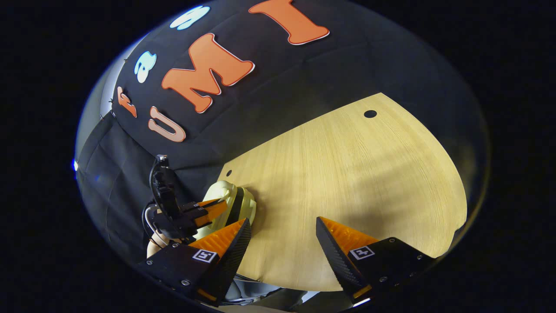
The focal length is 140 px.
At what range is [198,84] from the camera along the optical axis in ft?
1.37

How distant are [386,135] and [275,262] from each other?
560 mm

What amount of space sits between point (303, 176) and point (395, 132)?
36.9 cm

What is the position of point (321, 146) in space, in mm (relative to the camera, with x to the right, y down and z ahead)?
(166, -60, 508)

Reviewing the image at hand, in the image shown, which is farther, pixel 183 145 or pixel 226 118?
pixel 183 145

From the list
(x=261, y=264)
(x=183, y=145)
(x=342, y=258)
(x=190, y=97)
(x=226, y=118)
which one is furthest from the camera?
(x=183, y=145)

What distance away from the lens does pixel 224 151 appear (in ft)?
2.76

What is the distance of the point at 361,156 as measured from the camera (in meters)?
0.37

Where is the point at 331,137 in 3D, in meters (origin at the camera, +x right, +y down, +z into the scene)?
(0.207, -0.099, 0.502)

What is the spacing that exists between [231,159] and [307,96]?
0.67 m

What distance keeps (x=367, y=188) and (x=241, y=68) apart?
0.59 m

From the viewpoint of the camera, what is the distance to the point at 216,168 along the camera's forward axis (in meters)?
1.00

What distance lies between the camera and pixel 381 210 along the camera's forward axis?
24.1cm

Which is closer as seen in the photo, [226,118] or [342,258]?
[342,258]

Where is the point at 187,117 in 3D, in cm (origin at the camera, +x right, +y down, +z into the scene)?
(-45.5, -24.5, 57.0)

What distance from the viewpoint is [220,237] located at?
0.10 metres

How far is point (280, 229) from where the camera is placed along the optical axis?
380mm

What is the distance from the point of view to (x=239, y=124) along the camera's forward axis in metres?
0.64

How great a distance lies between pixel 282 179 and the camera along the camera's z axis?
1.714ft

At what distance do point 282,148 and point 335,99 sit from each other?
35.4 cm

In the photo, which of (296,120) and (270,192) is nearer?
(270,192)

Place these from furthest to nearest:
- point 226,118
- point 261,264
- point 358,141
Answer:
point 226,118, point 358,141, point 261,264

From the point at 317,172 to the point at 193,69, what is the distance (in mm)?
644
